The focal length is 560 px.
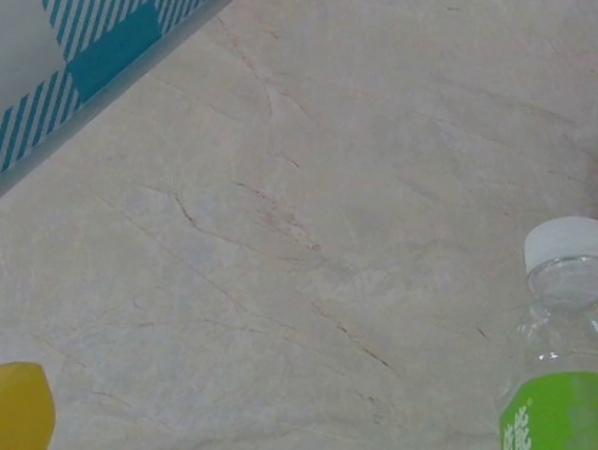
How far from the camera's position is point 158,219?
260 mm

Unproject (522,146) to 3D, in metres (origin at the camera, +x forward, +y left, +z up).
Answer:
(0.280, -0.115, 0.040)

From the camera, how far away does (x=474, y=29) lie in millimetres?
341

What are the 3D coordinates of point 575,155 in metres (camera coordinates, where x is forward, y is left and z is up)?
(0.275, -0.140, 0.035)

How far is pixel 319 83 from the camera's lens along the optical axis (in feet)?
1.030

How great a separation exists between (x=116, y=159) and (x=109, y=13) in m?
0.138

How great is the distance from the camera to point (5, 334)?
0.230m

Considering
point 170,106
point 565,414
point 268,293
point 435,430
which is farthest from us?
point 170,106

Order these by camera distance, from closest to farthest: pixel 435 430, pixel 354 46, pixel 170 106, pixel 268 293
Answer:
pixel 435 430 → pixel 268 293 → pixel 170 106 → pixel 354 46

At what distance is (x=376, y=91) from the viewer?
1.013 feet

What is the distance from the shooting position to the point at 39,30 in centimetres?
32.3

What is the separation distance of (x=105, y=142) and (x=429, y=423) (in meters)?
0.205

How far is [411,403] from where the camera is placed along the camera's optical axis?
8.11 inches

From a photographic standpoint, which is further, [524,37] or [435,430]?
[524,37]

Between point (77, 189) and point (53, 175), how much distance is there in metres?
0.017

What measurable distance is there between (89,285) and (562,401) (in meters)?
0.183

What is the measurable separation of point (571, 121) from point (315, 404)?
20.1 cm

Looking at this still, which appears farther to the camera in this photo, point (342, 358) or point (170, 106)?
point (170, 106)

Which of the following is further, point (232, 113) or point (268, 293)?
point (232, 113)

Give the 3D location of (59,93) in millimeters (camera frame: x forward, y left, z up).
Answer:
(355, 151, 83)

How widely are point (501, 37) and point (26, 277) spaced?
292 mm

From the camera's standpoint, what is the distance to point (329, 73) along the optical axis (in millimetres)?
319

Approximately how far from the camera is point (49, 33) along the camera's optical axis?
1.081ft
